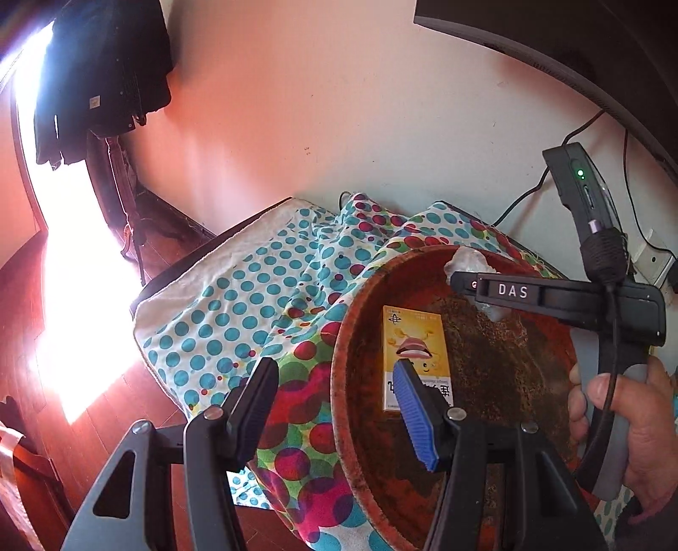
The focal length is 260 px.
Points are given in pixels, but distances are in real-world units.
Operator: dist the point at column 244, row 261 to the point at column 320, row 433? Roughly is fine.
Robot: roughly 39 centimetres
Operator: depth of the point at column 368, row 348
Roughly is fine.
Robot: Depth: 19 centimetres.
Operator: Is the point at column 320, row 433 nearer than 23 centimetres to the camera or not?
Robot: Yes.
